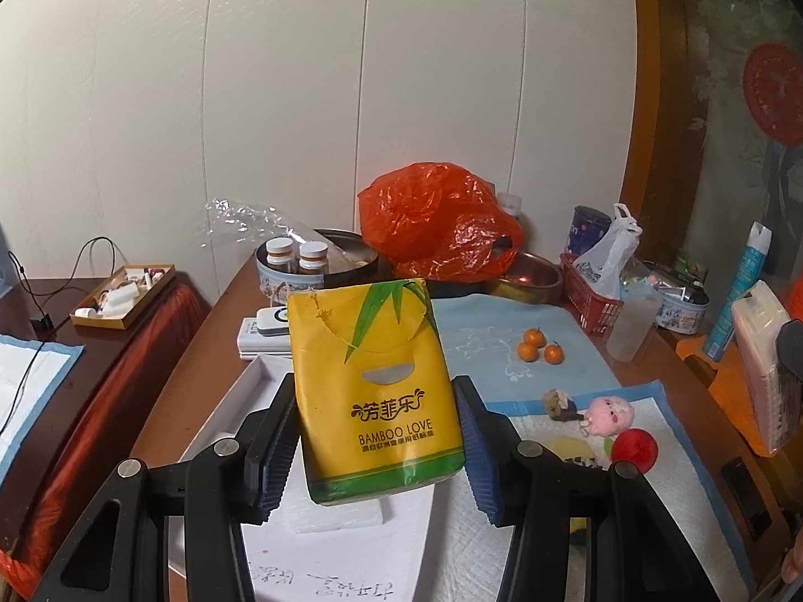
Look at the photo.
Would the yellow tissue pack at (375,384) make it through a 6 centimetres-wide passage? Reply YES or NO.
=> YES
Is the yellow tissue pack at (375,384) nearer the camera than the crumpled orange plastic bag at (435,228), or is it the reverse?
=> Closer: the yellow tissue pack
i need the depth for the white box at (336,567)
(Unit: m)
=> About 0.245 metres.
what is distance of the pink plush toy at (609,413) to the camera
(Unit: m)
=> Its depth is about 0.372 metres.
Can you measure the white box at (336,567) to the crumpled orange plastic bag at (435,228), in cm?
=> Looks like 55.3 centimetres.
